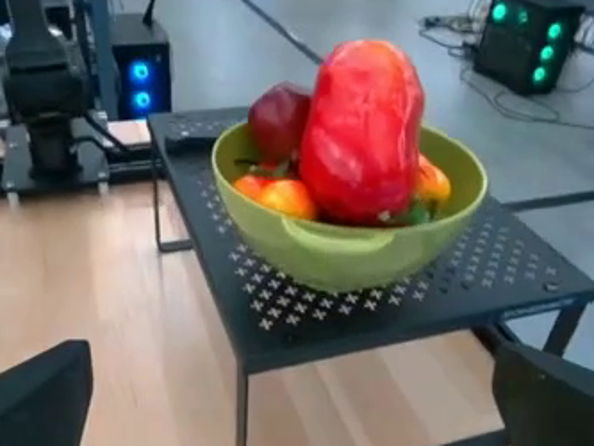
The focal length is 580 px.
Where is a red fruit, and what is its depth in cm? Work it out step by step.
Pixel: (364, 122)
Endpoints: (307, 127), (418, 137)
Size in pixels = √((418 − 307)² + (137 − 127)²) = 111 px
True size ≈ 5.2 cm
Distance from the camera = focal length × true size / size in pixels = 580 × 5.2 / 111 = 27.2 cm
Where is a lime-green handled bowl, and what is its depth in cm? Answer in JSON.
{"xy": [341, 257], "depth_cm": 27.0}
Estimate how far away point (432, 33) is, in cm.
411.6
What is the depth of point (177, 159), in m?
0.470
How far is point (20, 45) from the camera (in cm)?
61.9
